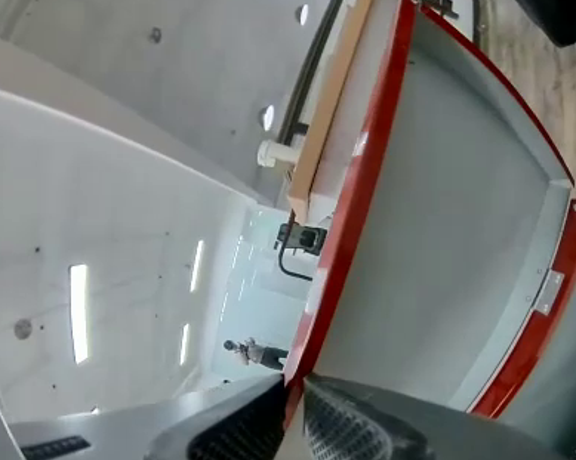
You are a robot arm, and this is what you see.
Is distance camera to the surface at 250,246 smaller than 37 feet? yep
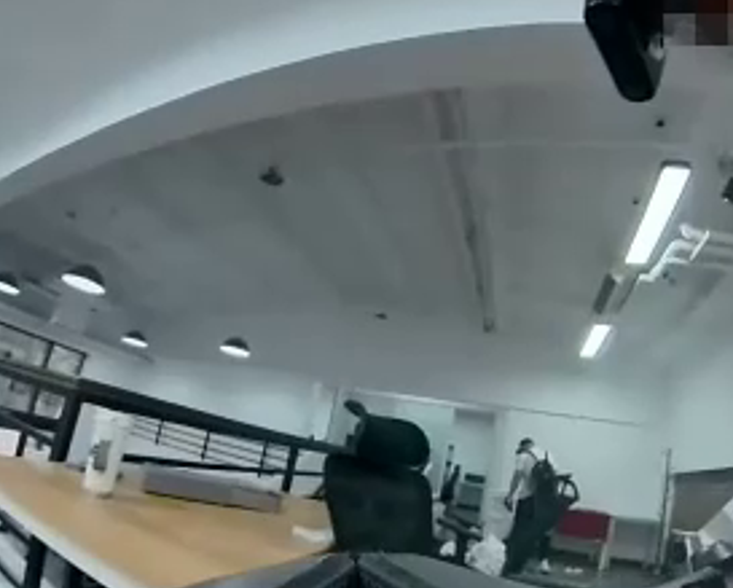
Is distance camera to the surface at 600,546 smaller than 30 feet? yep
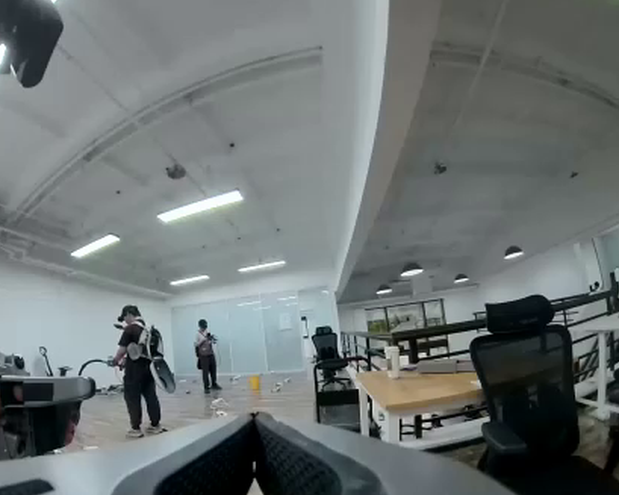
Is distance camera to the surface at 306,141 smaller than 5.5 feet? nope
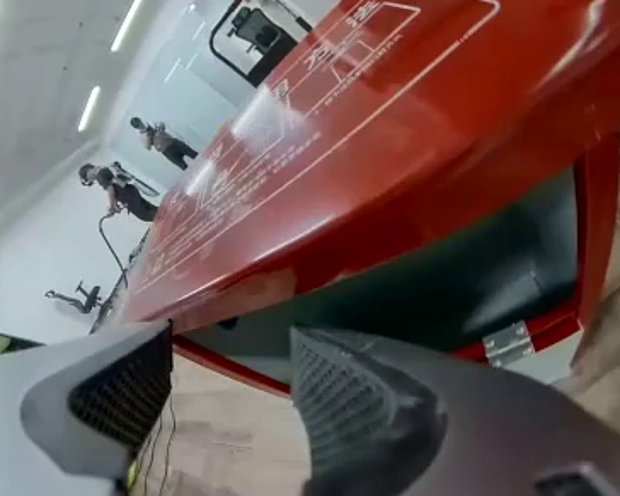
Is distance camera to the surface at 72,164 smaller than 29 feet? yep
